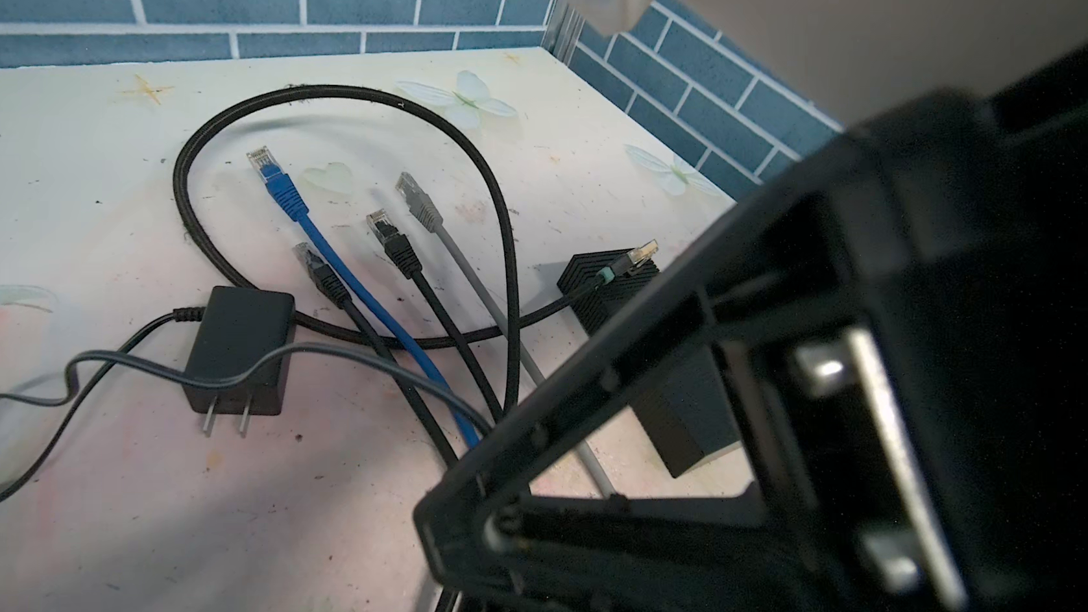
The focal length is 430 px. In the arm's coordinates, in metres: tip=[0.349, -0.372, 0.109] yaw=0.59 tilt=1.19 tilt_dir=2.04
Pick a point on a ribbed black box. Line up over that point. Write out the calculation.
Ribbed black box: at (582, 270)
Spot straight below the gripper: (496, 589)
Gap right in the picture ~ 0.081 m
Gap up in the picture ~ 0.194 m
Picture right, in the arm's axes = (cos(yaw), sin(yaw)) = (cos(0.59), sin(0.59)) = (0.831, 0.556)
Picture up, in the arm's axes = (-sin(yaw), cos(yaw)) = (-0.556, 0.831)
Move = gap right * picture right + gap up * picture up = 0.081 * (0.831, 0.556) + 0.194 * (-0.556, 0.831) = (-0.041, 0.206) m
Goal = tip + move = (0.349, -0.372) + (-0.041, 0.206) = (0.308, -0.166) m
Length of the move = sqrt((-0.041)**2 + 0.206**2) = 0.210 m
Lined up before moving (within 0.02 m)? 0.210 >= 0.02, so no
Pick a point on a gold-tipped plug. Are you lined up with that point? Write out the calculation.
Gold-tipped plug: at (639, 253)
Spot straight below the gripper: (496, 589)
Gap right in the picture ~ 0.110 m
Gap up in the picture ~ 0.196 m
Picture right, in the arm's axes = (cos(yaw), sin(yaw)) = (cos(0.59), sin(0.59)) = (0.831, 0.556)
Picture up, in the arm's axes = (-sin(yaw), cos(yaw)) = (-0.556, 0.831)
Move = gap right * picture right + gap up * picture up = 0.110 * (0.831, 0.556) + 0.196 * (-0.556, 0.831) = (-0.018, 0.224) m
Goal = tip + move = (0.349, -0.372) + (-0.018, 0.224) = (0.331, -0.148) m
Length of the move = sqrt((-0.018)**2 + 0.224**2) = 0.225 m
Lined up (within 0.02 m)? 0.225 >= 0.02, so no
